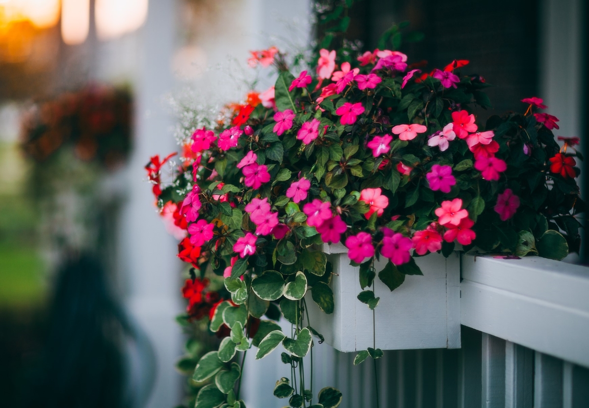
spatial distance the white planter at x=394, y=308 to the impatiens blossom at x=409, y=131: 24.0 centimeters
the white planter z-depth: 73.9 centimeters
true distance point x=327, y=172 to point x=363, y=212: 8.1 centimeters
